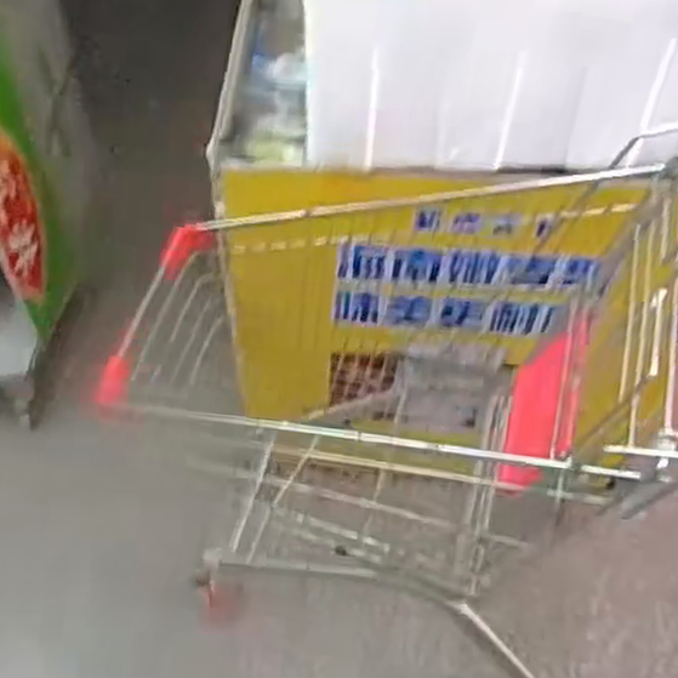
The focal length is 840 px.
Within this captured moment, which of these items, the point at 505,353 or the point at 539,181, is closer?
the point at 539,181

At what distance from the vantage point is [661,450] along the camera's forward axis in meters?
0.817

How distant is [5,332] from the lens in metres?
1.806

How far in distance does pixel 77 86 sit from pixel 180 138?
0.277m

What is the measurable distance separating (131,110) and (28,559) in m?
1.191

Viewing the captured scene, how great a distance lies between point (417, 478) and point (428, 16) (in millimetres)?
627

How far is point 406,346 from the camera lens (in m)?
1.422

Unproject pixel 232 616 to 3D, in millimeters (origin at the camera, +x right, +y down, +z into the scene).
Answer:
(-199, 518, 1495)

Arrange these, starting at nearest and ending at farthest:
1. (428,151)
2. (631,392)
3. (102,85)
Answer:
(631,392)
(428,151)
(102,85)

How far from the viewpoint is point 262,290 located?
148.2 centimetres

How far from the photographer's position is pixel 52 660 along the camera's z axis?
1516 mm

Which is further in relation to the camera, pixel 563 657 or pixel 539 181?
pixel 563 657

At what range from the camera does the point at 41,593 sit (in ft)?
5.156

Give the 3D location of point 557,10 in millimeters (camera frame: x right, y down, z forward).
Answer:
(239, -357, 1041)

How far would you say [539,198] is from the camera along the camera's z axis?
1198mm

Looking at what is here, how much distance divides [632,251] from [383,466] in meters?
0.470

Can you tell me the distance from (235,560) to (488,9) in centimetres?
96.5

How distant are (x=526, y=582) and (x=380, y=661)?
0.354m

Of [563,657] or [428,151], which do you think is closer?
[428,151]

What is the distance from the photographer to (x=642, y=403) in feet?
2.935

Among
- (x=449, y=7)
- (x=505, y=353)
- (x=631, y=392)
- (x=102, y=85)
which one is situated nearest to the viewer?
(x=631, y=392)

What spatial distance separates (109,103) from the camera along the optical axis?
2.205 meters

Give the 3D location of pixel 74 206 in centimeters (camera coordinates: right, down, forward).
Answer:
(-70.6, -34.2, 226.4)
